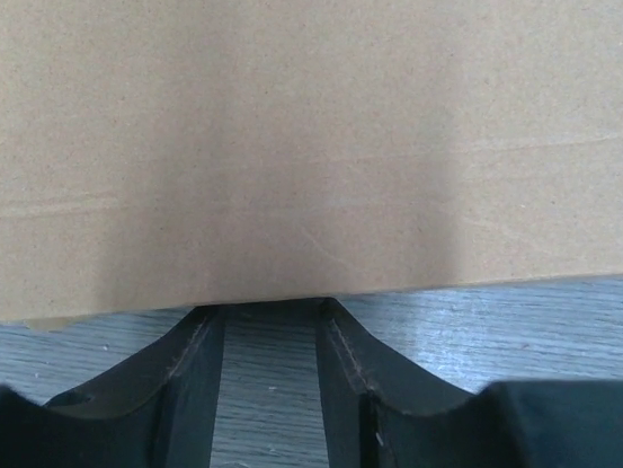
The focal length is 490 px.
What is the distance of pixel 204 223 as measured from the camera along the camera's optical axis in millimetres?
122

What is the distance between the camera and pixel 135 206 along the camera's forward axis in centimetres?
12.1

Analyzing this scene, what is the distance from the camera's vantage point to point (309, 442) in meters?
0.150

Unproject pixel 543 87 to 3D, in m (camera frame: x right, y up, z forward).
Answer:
(0.059, 0.037, 0.129)

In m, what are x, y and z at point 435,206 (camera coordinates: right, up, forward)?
(0.031, 0.007, 0.124)

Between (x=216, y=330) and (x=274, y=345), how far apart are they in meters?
0.028

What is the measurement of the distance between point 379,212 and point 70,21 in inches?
3.68

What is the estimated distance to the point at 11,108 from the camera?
12.0 cm

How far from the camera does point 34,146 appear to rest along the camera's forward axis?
120 millimetres

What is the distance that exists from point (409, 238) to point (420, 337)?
4.5 centimetres

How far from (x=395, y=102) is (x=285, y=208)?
39 mm

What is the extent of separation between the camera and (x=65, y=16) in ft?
0.404

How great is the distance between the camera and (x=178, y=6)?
0.412 ft

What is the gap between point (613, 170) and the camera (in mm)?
127

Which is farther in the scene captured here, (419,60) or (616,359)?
(616,359)

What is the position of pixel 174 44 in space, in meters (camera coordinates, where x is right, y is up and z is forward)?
(-0.036, 0.049, 0.125)

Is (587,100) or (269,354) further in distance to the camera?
(269,354)

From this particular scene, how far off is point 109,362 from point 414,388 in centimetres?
10.6

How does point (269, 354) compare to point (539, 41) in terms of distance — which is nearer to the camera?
point (539, 41)

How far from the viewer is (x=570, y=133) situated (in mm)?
128

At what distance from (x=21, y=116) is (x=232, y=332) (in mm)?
84
